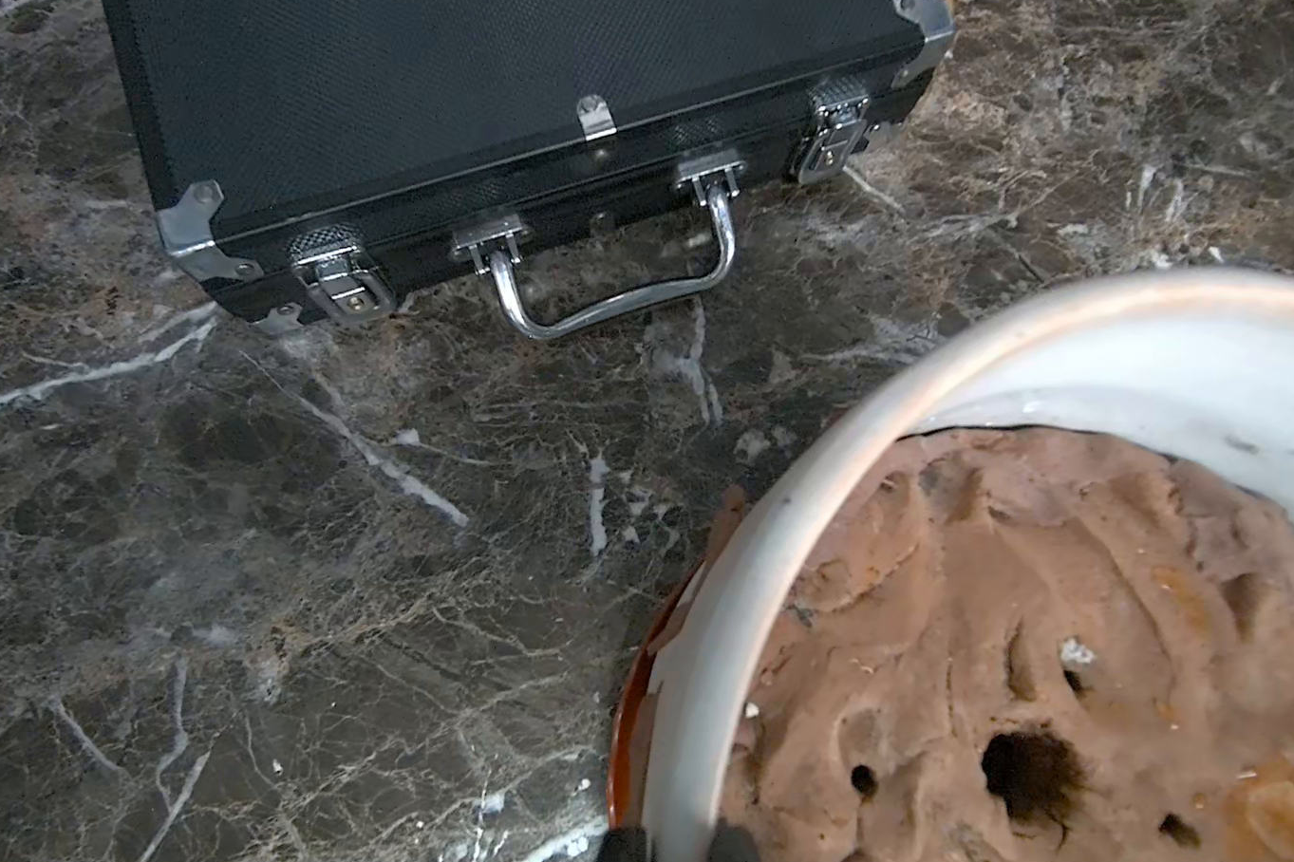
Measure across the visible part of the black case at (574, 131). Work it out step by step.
Real size ≈ 29.3 cm
Edges: (136, 131), (890, 131)
Size in pixels = 890 - 136 = 754 px
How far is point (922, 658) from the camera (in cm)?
14.2
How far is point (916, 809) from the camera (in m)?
0.133
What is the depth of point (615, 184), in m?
0.253
